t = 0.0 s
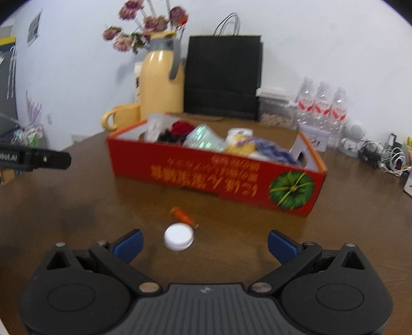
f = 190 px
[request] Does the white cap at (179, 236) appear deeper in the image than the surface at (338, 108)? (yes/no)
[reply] no
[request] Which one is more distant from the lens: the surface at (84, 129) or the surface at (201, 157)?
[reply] The surface at (84, 129) is the farther one.
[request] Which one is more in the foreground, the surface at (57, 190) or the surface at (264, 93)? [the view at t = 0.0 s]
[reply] The surface at (57, 190).
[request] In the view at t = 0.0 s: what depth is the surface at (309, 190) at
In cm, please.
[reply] About 22.0 cm.
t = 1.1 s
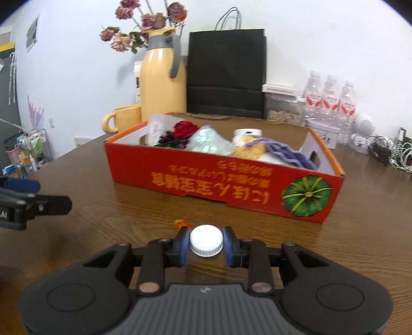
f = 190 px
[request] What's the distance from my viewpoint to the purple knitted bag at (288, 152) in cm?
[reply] 22.2 cm from the camera.
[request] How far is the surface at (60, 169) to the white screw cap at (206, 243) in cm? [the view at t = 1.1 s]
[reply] I get 41.5 cm.
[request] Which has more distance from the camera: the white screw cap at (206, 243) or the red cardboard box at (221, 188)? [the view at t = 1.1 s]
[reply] It would be the red cardboard box.
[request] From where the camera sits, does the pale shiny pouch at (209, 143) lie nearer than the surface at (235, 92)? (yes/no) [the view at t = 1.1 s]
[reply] yes
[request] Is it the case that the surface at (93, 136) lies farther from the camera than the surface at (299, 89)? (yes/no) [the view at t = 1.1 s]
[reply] yes
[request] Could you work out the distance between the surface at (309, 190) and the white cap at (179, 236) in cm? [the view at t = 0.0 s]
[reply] My estimate is 16.9 cm.
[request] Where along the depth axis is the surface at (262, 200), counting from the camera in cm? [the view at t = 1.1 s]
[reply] Estimated at 22.2 cm.
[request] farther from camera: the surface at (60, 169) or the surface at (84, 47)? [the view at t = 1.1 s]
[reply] The surface at (84, 47), it's more distant.
